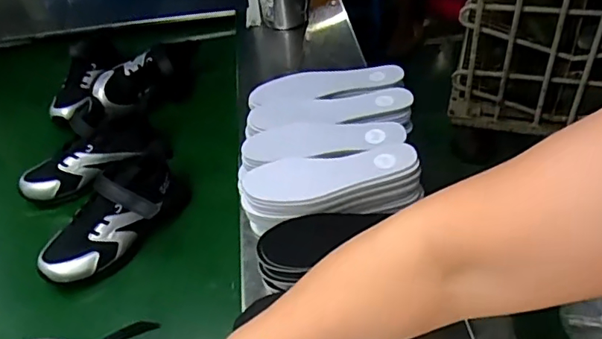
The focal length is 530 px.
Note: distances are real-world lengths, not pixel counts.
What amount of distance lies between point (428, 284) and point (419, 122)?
165.5 centimetres

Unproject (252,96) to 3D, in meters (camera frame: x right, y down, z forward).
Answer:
(-0.077, -0.115, 0.832)

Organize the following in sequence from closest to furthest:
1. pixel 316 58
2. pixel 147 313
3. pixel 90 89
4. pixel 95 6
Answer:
pixel 147 313
pixel 90 89
pixel 316 58
pixel 95 6

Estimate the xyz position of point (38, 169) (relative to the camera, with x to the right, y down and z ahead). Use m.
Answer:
(-0.386, 0.000, 0.776)

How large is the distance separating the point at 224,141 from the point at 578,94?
3.940ft

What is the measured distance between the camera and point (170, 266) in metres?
0.669

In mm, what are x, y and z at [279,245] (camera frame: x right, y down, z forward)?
(-23, 83, 572)

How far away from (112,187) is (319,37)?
634 millimetres

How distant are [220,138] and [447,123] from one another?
116.5cm

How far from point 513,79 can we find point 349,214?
127.9 cm

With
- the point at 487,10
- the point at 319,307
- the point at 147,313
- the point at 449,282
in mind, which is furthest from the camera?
the point at 487,10

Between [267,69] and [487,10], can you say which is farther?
[487,10]

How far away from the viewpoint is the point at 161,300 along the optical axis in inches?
24.43

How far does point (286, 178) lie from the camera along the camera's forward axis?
24.67 inches

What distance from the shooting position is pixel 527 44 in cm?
160.4

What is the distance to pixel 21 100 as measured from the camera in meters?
1.058

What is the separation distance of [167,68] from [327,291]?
694 mm

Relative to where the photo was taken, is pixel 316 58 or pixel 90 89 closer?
pixel 90 89

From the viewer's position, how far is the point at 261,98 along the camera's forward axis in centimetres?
81.7

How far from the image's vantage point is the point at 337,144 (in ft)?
2.242

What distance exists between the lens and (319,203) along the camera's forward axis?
0.611 metres

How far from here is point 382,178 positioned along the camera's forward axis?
62.6 centimetres
